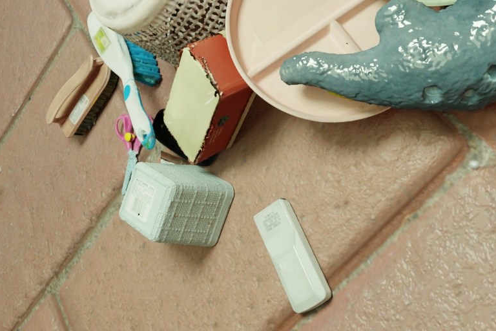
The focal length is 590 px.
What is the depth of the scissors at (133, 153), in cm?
90.5
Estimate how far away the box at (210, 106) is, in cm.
72.7
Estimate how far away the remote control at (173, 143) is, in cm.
83.9
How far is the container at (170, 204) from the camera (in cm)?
76.4
